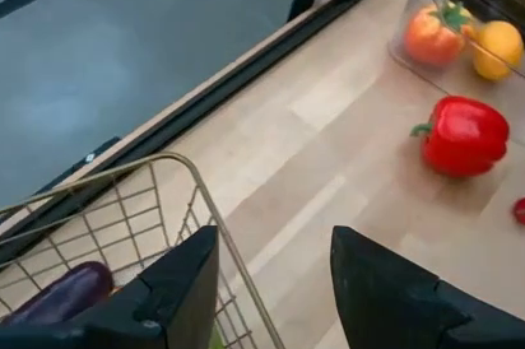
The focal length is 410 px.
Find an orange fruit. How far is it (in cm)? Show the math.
Pixel: (495, 49)
Edges: (498, 21), (498, 80)
Span in the image = 80 - 21 = 59 px
True span ≈ 7.4 cm
Depth = focal length · true span / span in the image = 410 · 7.4 / 59 = 51.4 cm
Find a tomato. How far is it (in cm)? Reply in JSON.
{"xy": [433, 33], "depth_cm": 49.0}
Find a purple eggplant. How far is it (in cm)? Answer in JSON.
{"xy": [64, 294], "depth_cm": 32.2}
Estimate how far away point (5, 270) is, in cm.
36.3
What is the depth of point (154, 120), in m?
0.441
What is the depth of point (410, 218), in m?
0.435
